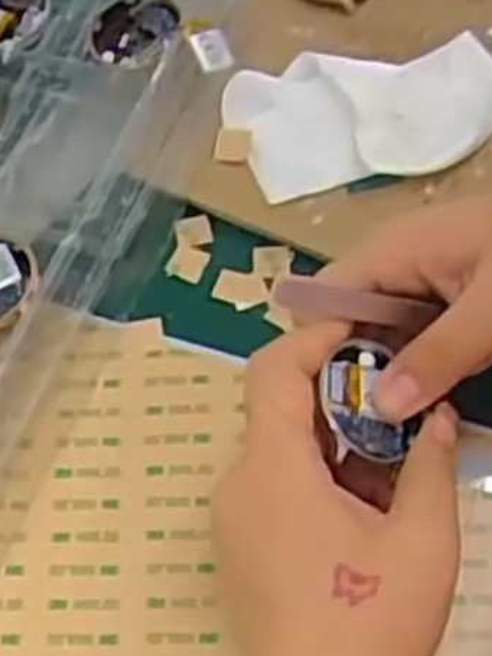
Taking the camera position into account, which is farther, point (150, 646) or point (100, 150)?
point (100, 150)

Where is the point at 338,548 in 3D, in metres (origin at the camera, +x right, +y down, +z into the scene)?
(0.028, 0.067, 0.333)

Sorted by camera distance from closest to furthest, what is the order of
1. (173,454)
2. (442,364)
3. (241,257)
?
(442,364) < (173,454) < (241,257)

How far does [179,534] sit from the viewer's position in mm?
408

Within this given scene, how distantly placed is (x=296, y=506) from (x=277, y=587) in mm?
26

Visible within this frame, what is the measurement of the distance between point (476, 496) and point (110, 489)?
138 millimetres

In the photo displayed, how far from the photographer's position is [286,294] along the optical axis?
0.363 metres

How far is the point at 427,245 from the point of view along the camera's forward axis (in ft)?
1.269

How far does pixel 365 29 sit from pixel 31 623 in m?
0.312

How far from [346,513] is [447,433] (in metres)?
0.055

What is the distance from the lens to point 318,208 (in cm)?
47.3

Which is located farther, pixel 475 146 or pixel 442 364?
pixel 475 146

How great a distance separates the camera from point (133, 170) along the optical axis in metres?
0.479

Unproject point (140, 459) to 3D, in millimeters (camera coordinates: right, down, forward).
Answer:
(-41, 51, 423)

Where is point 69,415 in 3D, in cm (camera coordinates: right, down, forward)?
(-7.1, 3.5, 43.3)

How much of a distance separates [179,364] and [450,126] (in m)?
0.159

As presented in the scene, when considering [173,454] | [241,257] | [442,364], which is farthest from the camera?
[241,257]

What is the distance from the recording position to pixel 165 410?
1.421ft

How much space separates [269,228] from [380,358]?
105 millimetres

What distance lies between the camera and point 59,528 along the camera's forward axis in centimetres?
40.8

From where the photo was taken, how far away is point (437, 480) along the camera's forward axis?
1.178ft

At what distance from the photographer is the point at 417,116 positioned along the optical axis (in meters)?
0.486
